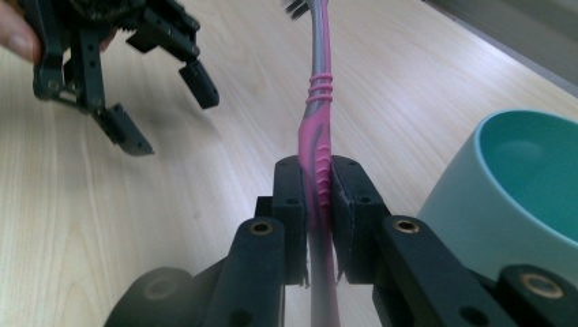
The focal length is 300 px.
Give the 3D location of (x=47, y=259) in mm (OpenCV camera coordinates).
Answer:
(-155, 62, 188)

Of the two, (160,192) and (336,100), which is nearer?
(160,192)

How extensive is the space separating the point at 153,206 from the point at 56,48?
114mm

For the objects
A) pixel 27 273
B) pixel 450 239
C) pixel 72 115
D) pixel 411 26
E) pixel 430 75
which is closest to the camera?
pixel 450 239

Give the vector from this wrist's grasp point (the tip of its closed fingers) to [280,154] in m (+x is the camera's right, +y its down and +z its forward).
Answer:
(-0.016, -0.014, 0.146)

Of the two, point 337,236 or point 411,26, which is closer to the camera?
point 337,236

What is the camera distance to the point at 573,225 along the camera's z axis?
17.5 cm

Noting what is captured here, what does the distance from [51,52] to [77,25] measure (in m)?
0.03

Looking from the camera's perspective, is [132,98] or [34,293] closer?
[34,293]

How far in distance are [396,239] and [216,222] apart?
17.0 centimetres

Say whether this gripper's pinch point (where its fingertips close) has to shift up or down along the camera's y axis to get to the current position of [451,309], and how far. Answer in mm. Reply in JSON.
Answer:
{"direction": "down", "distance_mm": 16}

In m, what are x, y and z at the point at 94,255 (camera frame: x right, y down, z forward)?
(-0.126, 0.060, 0.192)

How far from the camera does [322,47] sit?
0.09 metres

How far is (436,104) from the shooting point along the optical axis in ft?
1.06

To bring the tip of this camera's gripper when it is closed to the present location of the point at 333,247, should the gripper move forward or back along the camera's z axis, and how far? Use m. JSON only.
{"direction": "back", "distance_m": 0.021}

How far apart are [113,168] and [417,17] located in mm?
473

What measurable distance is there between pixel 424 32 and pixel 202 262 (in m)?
0.43

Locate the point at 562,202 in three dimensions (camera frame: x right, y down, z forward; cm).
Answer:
(16.4, 2.3, 17.6)

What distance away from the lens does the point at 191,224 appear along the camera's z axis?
0.21 m

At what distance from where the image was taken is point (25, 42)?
0.530ft

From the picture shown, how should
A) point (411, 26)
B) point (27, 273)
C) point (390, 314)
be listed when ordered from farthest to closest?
point (411, 26) > point (27, 273) > point (390, 314)

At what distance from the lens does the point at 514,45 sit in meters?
1.37

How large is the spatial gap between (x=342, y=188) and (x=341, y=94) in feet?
0.84

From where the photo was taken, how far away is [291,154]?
0.850ft

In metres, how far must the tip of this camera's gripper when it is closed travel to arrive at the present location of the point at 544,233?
0.09

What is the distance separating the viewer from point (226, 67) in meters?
0.33

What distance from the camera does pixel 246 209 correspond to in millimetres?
221
